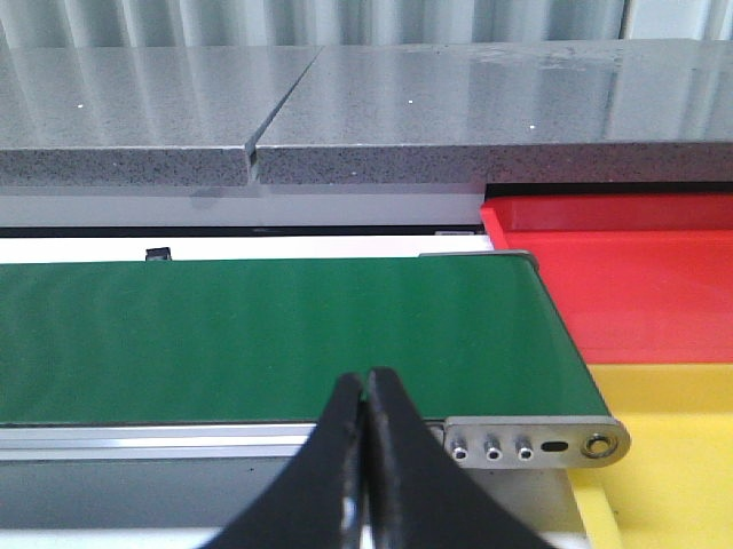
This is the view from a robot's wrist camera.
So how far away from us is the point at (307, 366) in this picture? About 288 mm.
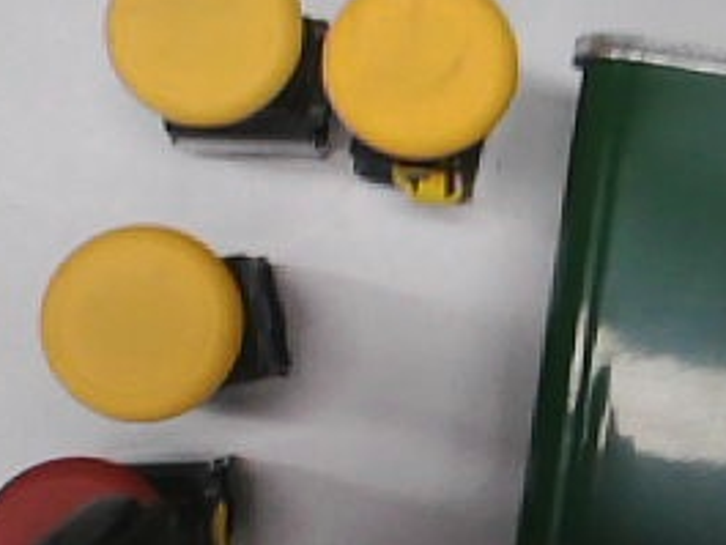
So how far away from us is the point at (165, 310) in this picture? About 259 mm.
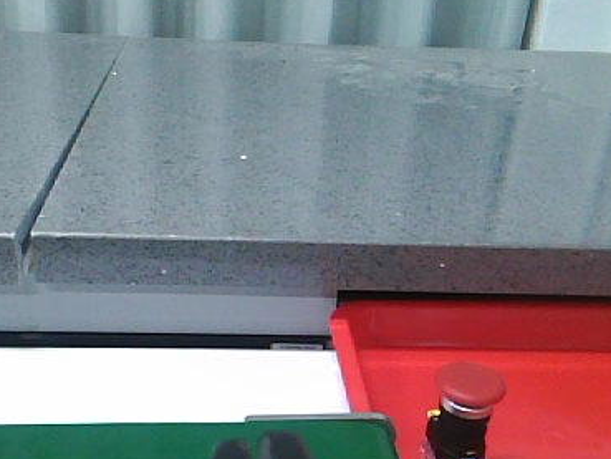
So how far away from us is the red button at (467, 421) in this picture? About 456 mm.
